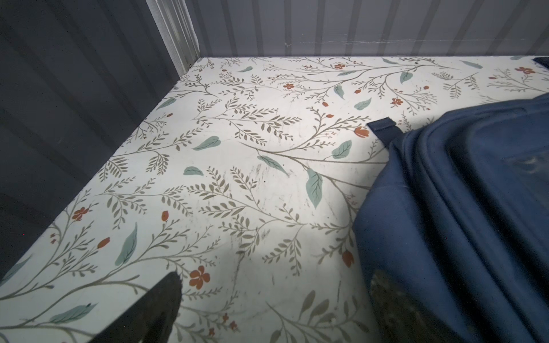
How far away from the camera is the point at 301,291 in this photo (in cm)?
12.9

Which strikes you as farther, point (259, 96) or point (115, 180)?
point (259, 96)

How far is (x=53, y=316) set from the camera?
0.132m

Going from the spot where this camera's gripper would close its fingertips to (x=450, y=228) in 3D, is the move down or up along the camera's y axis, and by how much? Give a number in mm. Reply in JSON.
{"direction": "up", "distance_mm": 23}

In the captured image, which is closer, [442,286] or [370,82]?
[442,286]

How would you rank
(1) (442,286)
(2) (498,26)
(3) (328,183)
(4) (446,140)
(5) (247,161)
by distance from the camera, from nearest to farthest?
1. (1) (442,286)
2. (4) (446,140)
3. (3) (328,183)
4. (5) (247,161)
5. (2) (498,26)

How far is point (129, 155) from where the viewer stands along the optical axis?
0.223 meters

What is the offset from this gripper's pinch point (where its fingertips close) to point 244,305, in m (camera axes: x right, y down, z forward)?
(-0.019, 0.032, 0.033)

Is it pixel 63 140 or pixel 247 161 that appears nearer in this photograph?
pixel 247 161

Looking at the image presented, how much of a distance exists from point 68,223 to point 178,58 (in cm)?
34.0

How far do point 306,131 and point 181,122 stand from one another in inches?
6.37

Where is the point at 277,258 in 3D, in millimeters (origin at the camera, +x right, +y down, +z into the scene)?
(2, 60, 142)

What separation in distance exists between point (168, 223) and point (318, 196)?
13.2 centimetres

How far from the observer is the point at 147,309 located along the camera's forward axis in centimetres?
7.2

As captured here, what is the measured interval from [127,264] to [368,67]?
0.367 metres

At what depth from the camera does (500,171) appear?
4.16 inches

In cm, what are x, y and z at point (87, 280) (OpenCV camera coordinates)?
(-14.0, 7.6, 14.4)

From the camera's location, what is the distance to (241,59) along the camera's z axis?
35.1 centimetres

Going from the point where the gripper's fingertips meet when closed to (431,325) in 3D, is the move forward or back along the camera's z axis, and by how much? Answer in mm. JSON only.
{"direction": "back", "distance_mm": 33}

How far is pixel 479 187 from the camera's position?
0.331ft

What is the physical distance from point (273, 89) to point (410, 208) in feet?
0.743

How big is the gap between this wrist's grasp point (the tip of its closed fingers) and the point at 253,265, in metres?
0.051

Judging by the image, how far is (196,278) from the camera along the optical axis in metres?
0.139

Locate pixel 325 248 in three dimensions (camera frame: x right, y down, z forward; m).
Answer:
(0.038, 0.054, 0.144)

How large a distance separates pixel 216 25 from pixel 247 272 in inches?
16.19

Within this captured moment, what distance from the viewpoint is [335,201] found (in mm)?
166

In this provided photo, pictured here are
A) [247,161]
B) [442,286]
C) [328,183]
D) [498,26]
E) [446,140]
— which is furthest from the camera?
[498,26]
